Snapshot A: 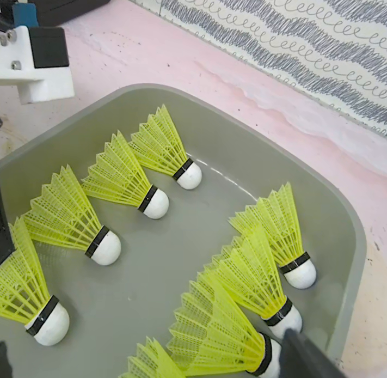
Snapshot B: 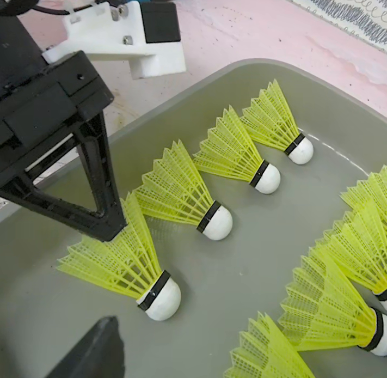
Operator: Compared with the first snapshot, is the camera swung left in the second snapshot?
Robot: yes
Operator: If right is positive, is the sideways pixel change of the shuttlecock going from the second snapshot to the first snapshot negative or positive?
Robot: negative
